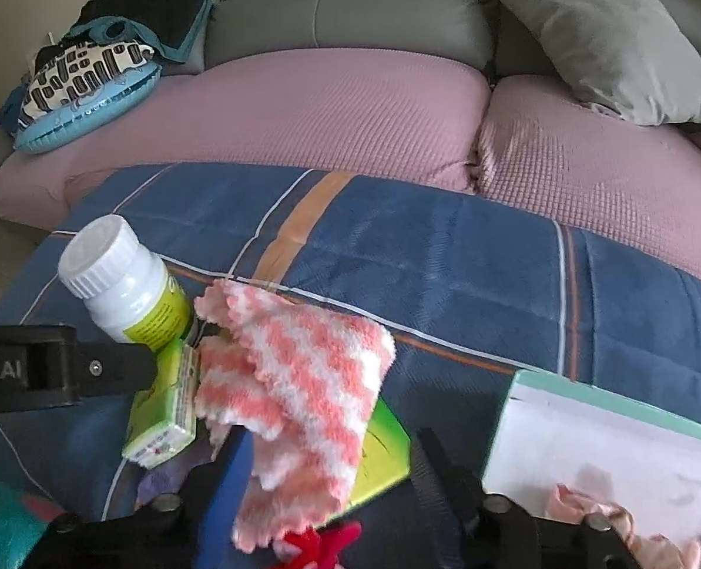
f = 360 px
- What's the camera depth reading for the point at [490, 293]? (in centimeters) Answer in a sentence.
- The z-distance from the camera to the point at [490, 293] is 22.8 centimetres.
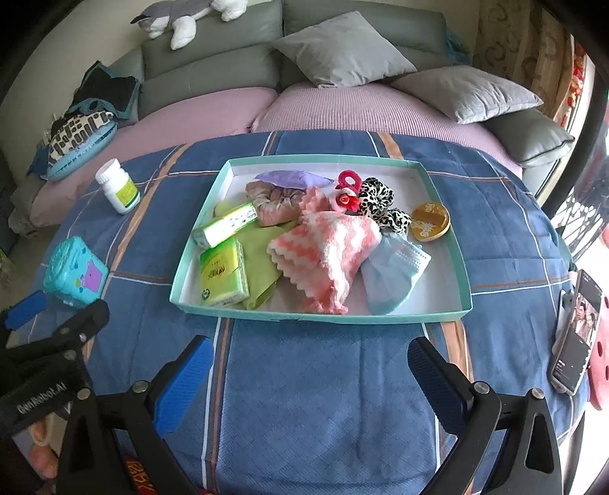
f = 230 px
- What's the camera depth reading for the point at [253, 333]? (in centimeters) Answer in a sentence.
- The z-distance from the camera to the point at [253, 333] is 20.7 centimetres.
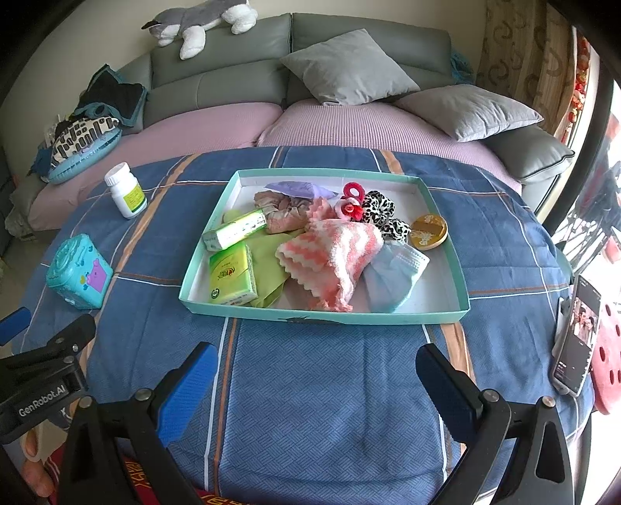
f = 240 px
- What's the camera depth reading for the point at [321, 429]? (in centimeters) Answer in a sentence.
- The z-distance from the camera to the point at [321, 429] is 16.4 centimetres.
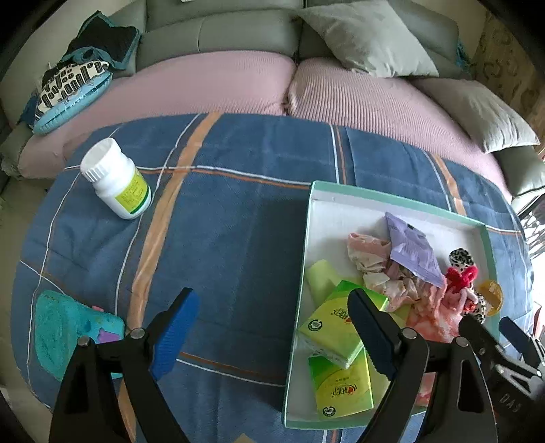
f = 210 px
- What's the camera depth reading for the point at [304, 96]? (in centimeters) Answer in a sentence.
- The z-distance from the camera to the point at [304, 96] is 38.9 centimetres.
